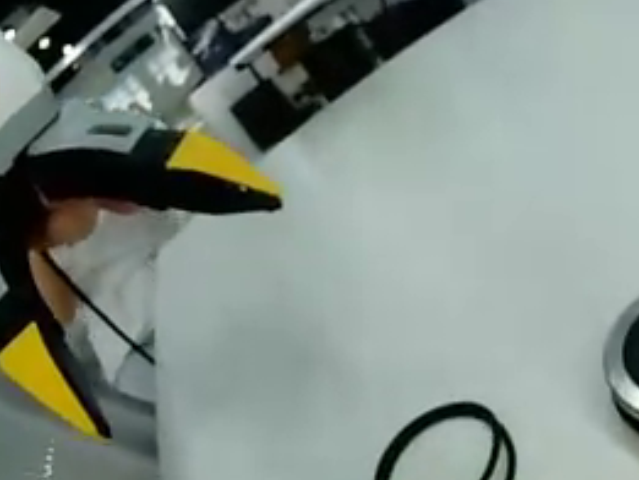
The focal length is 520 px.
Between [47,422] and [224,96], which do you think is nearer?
[47,422]

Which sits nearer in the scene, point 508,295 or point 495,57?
point 508,295

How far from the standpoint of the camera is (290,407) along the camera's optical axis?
201 mm

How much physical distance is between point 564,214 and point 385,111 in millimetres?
255

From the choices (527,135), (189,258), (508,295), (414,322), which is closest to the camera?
(508,295)

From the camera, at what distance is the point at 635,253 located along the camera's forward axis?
0.145 m

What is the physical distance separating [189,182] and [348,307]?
0.088m

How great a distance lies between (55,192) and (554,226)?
22.2cm

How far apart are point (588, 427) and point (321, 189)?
269 millimetres

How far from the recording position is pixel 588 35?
0.303 metres

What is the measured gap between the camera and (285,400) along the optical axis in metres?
0.207

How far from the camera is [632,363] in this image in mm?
100

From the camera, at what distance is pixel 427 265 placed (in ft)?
0.706

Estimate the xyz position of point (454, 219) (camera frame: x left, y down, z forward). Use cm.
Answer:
(-6.1, -0.9, 23.0)

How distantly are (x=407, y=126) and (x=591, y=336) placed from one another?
24.9 centimetres

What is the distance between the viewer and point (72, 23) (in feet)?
12.883

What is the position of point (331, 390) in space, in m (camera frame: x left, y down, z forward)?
(-0.003, 0.057, 0.193)

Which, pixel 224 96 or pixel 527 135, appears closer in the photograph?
pixel 527 135

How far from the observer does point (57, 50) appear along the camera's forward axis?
3993 millimetres

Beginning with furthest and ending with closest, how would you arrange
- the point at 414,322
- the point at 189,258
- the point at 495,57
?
the point at 189,258
the point at 495,57
the point at 414,322

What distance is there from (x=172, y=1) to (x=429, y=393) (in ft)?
10.684

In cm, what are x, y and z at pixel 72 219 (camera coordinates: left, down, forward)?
(13.3, -1.1, 25.6)

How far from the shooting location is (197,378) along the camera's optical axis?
0.269 m
